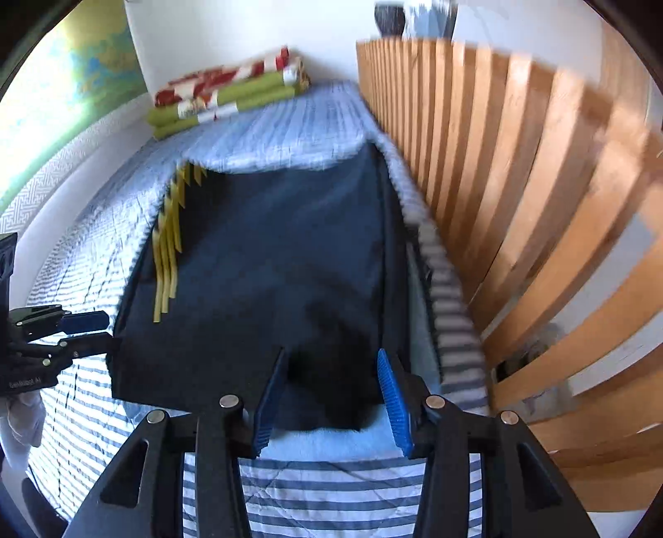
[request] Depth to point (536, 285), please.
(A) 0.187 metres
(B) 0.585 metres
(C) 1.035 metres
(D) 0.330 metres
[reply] (A) 0.187 metres
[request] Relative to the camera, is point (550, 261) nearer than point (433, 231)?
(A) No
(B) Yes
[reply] (B) Yes
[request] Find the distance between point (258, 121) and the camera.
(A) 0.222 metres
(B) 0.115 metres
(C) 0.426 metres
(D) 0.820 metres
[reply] (D) 0.820 metres
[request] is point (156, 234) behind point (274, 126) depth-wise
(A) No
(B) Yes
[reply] (A) No
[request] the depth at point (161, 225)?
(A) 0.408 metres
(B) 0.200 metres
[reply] (B) 0.200 metres
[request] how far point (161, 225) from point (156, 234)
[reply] 0.011 metres
